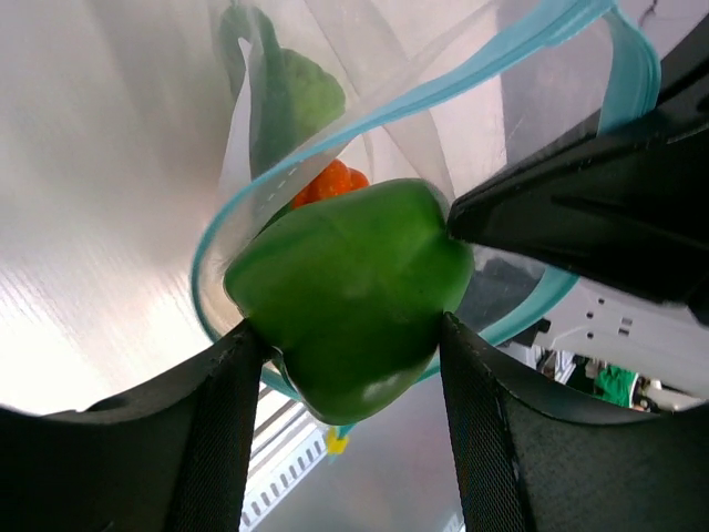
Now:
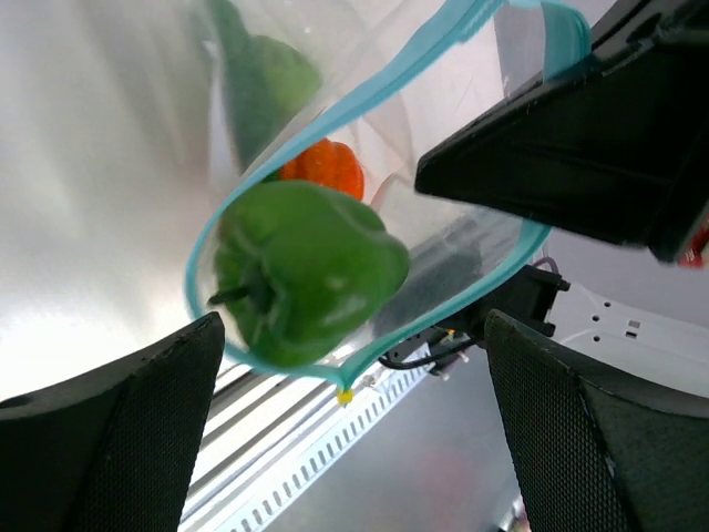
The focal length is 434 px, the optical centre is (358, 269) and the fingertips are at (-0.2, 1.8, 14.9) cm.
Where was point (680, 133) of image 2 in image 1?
out of view
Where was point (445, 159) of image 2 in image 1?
[484, 207]
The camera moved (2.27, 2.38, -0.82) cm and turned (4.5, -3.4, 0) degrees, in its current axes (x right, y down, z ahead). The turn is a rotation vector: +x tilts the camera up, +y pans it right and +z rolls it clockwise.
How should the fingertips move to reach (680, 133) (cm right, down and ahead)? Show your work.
Same point in image 1: out of view, so can't triangulate
Depth by eye ≈ 13.3 cm
Right of the camera = (x − centre x) × depth / focal length = (680 − 358) × 13.3 / 434 = 9.9 cm
Down from the camera = (y − centre y) × depth / focal length = (133 − 269) × 13.3 / 434 = -4.2 cm
From the fingertips = (right, down, depth) − fingertips = (9.9, -4.2, 13.3) − (-0.2, 1.8, 14.9) = (10.1, -6.0, -1.6) cm
Between the fingers? no
